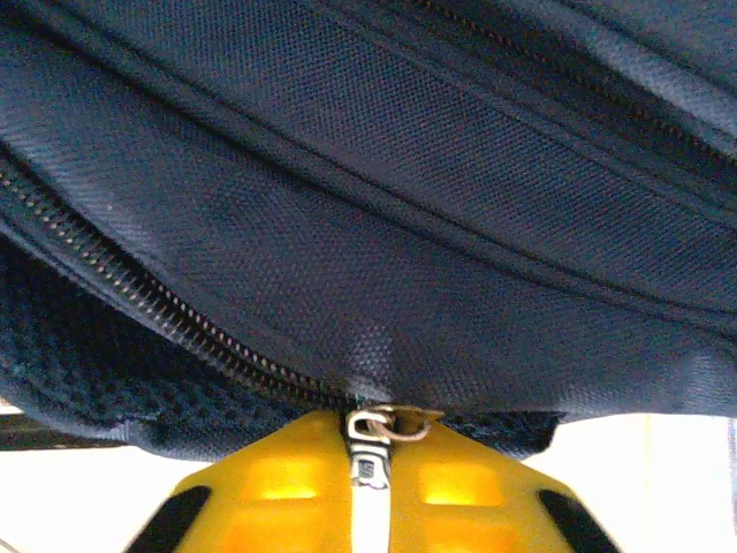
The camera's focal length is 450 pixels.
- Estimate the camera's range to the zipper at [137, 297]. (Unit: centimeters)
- 8.9 cm.
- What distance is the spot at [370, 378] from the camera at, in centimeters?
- 8.8 cm.
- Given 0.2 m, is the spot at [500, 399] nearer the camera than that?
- Yep.
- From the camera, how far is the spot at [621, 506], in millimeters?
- 158 mm.
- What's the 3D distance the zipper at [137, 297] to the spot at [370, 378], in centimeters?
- 4.8 cm.
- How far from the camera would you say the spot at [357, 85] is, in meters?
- 0.087 m.
